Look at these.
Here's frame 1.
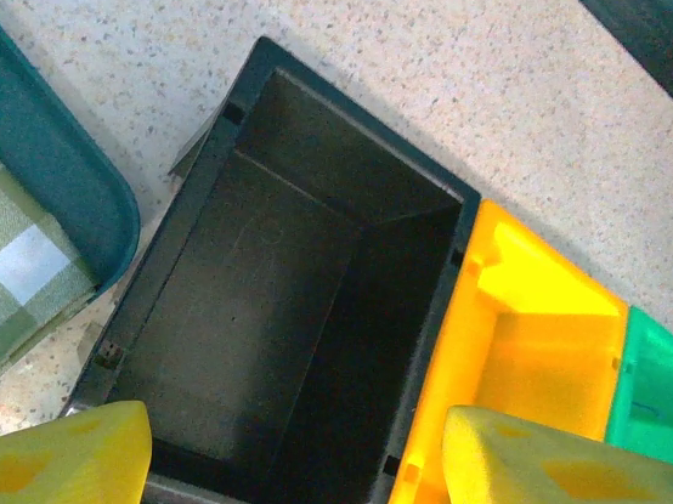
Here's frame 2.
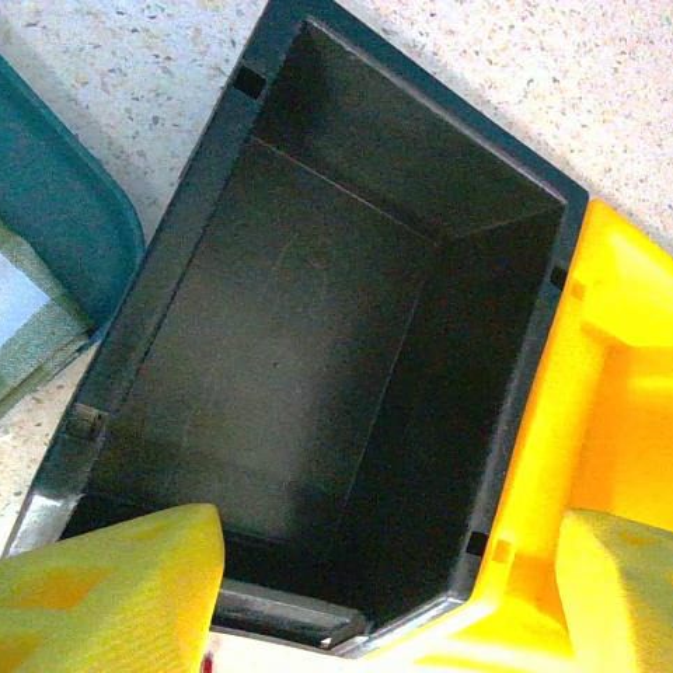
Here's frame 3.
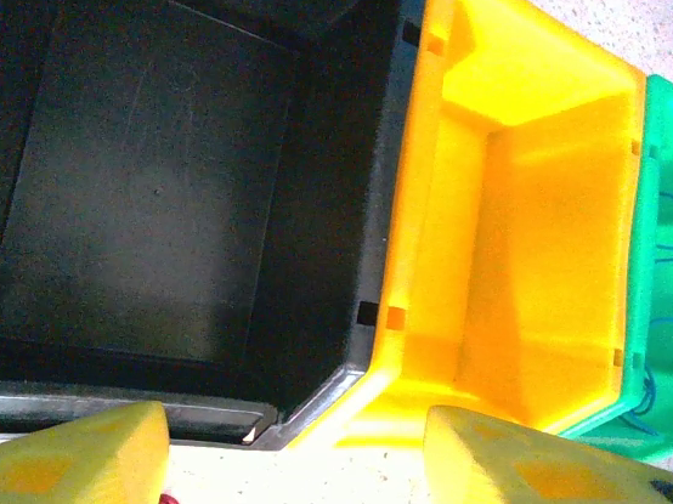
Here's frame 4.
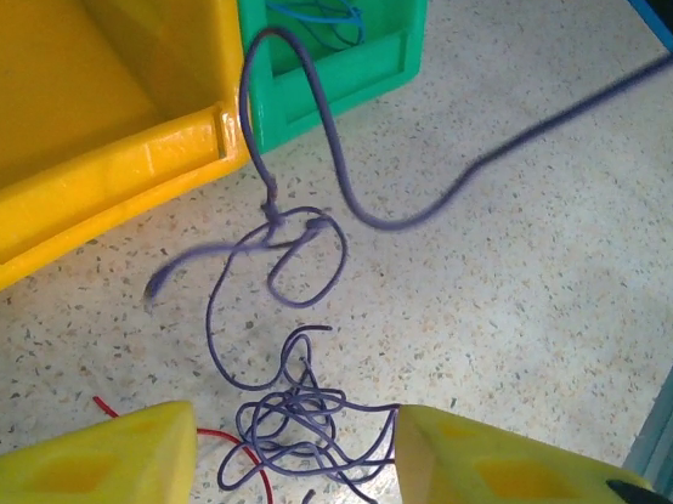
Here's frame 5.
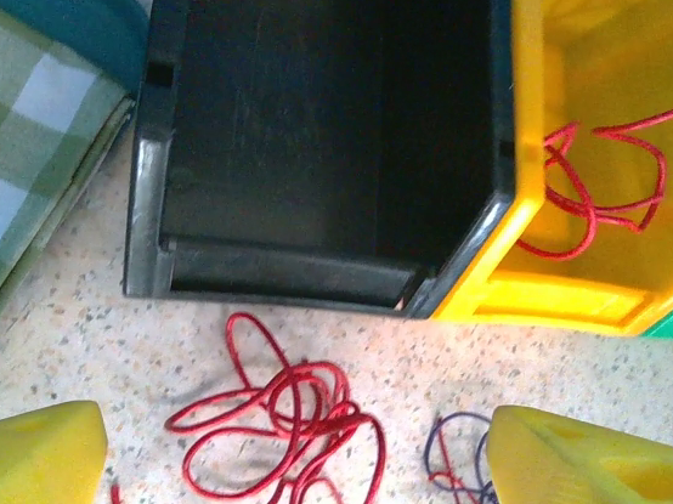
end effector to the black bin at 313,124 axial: 155 millimetres
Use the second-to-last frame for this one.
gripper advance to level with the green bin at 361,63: 179 millimetres
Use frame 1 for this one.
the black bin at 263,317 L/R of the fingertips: left
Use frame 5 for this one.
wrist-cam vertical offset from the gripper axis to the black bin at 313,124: up by 27 millimetres
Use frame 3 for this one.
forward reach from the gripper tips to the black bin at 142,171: 112 millimetres
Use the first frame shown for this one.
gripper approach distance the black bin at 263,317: 133 millimetres
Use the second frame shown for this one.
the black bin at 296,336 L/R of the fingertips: left
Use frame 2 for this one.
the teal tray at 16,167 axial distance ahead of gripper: 109 millimetres
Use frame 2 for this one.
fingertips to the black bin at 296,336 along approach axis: 125 millimetres
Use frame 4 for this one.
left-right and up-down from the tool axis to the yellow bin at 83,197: left by 71 millimetres and up by 19 millimetres
